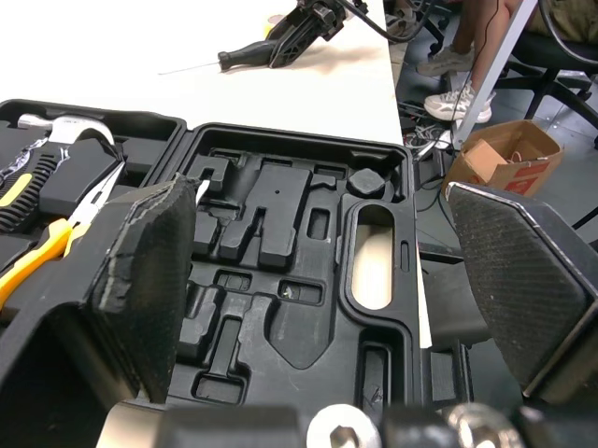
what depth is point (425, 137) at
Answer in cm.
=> 144.6 centimetres from the camera.
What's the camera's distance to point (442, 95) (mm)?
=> Around 1429 millimetres.
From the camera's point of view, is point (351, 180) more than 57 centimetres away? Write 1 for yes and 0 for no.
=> 0
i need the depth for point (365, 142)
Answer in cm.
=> Somewhere near 31.6 centimetres.
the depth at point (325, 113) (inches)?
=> About 15.5 inches.
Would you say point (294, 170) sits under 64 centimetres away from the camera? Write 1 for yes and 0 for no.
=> 1
